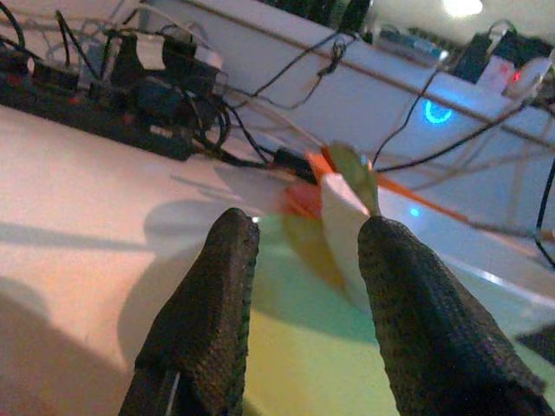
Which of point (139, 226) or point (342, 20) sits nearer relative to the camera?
point (139, 226)

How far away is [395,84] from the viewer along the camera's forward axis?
55.2 cm

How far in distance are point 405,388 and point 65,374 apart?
0.13 m

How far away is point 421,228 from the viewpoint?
0.876 feet

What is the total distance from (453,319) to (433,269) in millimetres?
13

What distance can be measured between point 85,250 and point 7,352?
5.5 centimetres

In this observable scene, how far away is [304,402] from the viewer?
0.430 ft

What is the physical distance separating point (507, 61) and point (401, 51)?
0.18m

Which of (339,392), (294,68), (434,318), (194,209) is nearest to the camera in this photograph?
(434,318)

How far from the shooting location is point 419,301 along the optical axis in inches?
2.58

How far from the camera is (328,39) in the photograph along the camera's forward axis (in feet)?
1.82

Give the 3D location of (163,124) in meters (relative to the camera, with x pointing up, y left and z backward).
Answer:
(0.095, 0.131, -0.388)

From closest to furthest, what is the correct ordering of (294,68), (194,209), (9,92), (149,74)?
(194,209) → (9,92) → (149,74) → (294,68)

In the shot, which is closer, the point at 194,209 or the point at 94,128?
the point at 194,209

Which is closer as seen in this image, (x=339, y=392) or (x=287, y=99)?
(x=339, y=392)

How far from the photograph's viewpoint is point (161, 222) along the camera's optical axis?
0.782 ft

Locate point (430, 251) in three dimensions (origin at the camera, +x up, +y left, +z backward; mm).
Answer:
(-9, -33, -78)

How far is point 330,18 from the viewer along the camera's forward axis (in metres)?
0.61

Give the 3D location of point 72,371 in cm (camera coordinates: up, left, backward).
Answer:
(-6.1, 7.9, -13.2)

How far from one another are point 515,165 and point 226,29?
20.87 inches

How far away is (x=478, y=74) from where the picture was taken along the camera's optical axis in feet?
1.87

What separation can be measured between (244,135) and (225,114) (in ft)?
0.44

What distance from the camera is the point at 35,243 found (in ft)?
0.56
